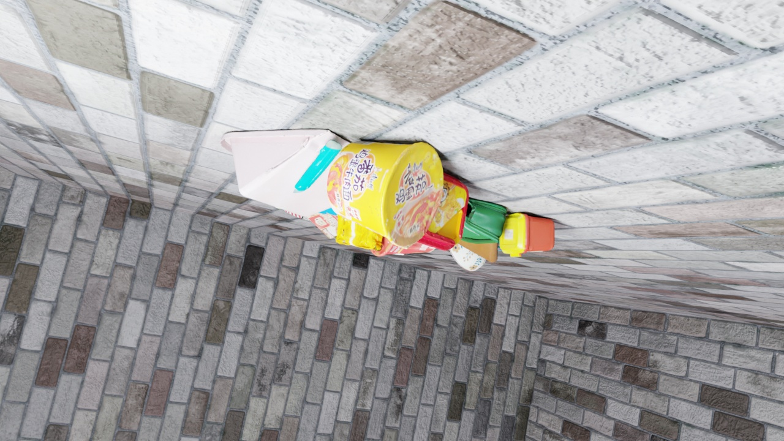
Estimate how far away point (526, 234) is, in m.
1.022
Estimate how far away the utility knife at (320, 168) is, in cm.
82.0
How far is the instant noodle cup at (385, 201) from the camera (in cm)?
75.5
